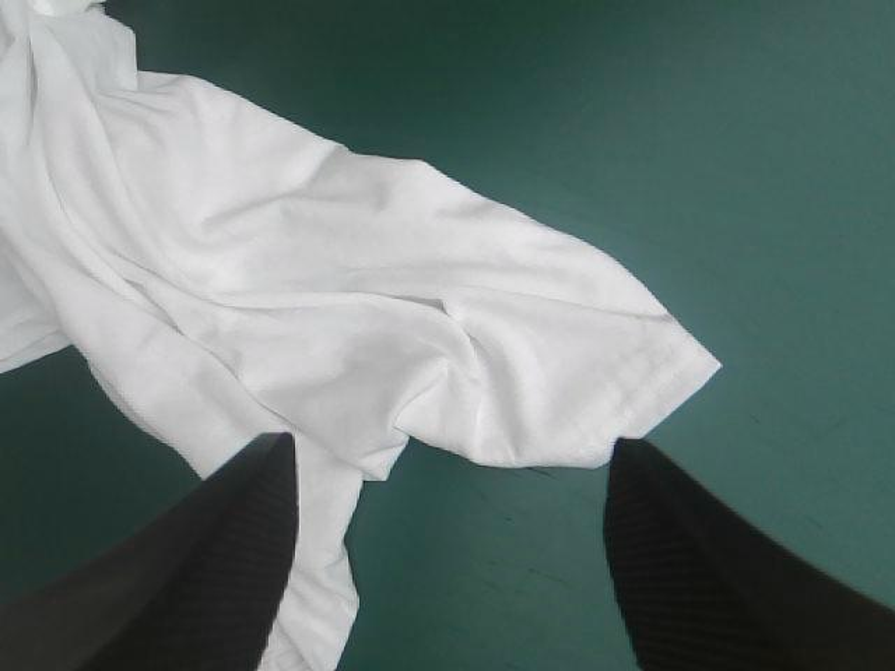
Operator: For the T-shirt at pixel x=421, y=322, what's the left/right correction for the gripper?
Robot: 0.013 metres left or so.
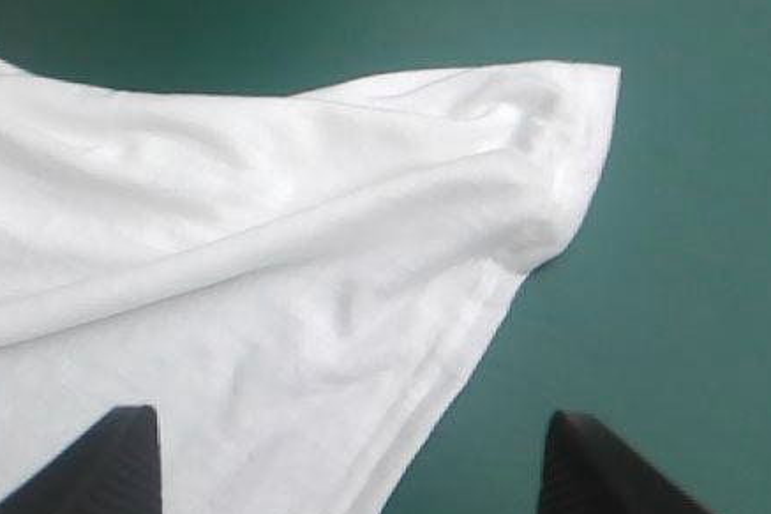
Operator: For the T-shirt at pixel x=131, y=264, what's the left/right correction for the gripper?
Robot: 0.090 metres left or so.
